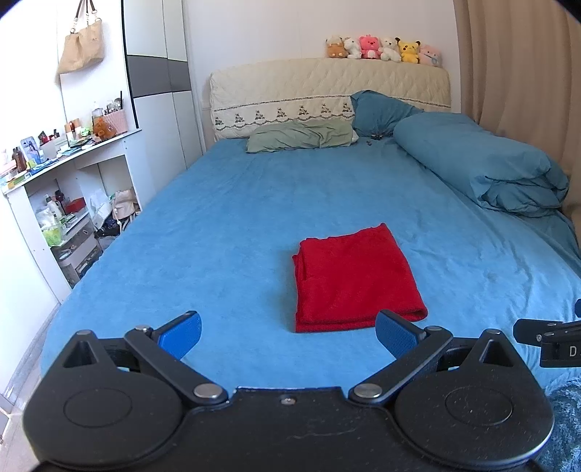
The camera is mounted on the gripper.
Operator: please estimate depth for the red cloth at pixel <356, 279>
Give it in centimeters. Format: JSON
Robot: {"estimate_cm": 50.9}
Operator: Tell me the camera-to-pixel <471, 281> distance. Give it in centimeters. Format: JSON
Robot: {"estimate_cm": 47.1}
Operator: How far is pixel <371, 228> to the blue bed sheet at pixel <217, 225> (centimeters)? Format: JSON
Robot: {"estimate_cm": 42.9}
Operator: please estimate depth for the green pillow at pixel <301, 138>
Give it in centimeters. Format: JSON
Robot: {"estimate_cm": 142.9}
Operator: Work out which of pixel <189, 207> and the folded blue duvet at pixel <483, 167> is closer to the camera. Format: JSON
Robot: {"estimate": "folded blue duvet at pixel <483, 167>"}
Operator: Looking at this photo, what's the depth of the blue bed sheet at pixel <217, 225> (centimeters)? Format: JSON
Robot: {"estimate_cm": 76.4}
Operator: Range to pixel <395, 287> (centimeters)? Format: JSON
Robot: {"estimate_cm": 47.7}
